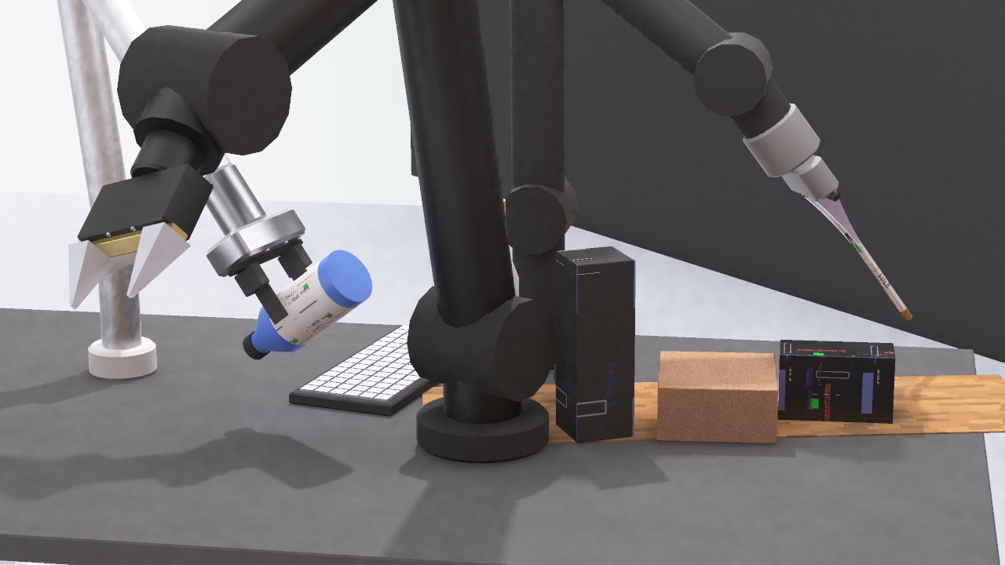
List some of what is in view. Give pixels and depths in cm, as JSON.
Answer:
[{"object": "keyboard", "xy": [367, 380], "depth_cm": 252.3}, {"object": "bottle", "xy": [312, 304], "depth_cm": 232.1}]

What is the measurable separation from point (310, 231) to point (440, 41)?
15.785 feet

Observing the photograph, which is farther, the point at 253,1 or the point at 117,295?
the point at 117,295

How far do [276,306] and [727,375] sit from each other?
0.499 metres

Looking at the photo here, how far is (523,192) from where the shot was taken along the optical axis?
8.417 ft

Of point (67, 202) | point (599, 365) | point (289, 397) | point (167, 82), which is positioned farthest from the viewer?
point (67, 202)

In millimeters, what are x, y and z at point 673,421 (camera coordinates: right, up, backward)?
(185, -150, -2348)

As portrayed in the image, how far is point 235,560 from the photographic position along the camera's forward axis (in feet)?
6.794

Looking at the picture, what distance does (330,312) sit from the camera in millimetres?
2323

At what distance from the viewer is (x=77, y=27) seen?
8.254 feet

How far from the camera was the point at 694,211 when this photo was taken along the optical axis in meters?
6.445

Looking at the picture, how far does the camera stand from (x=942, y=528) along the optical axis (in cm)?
210.7

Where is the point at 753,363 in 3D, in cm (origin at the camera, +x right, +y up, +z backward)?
(28.1, -9.1, -242.1)

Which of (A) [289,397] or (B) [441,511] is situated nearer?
(B) [441,511]

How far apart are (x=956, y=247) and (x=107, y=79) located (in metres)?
3.458

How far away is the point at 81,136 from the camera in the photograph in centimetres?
254.3

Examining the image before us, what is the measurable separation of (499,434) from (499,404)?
39 mm

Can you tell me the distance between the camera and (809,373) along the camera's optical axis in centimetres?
240.3
